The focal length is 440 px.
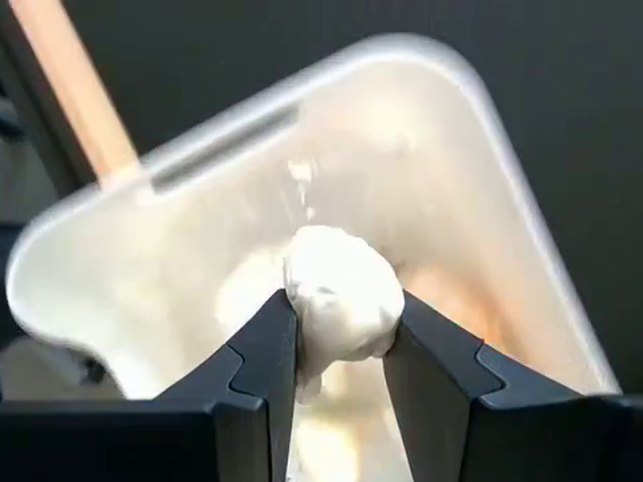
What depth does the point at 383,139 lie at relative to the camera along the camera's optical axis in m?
0.207

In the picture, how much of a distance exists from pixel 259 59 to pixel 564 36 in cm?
14.1

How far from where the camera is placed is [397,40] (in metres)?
0.203

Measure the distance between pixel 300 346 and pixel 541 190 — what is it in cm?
16.5

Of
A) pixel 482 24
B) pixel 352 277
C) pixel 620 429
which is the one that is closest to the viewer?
pixel 620 429

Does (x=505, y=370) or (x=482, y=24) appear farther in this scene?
(x=482, y=24)

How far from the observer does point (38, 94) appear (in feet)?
0.697

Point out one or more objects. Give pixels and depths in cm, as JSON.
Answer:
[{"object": "white basket", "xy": [511, 213], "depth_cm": 21.0}, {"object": "whitish garlic bulb", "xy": [338, 307], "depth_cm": 8.7}]

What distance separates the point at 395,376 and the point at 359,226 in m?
0.112

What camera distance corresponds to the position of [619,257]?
0.689 feet

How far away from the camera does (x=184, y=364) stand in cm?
18.9

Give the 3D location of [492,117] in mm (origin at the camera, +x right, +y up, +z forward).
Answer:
(80, 58, 206)

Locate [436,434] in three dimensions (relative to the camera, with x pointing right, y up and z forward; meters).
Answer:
(0.019, -0.033, 0.074)

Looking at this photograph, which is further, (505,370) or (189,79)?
(189,79)

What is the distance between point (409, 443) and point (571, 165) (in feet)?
0.569

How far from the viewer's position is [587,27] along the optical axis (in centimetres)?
20.0

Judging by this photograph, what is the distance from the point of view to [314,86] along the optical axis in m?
0.207

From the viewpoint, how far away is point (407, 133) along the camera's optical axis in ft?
0.678
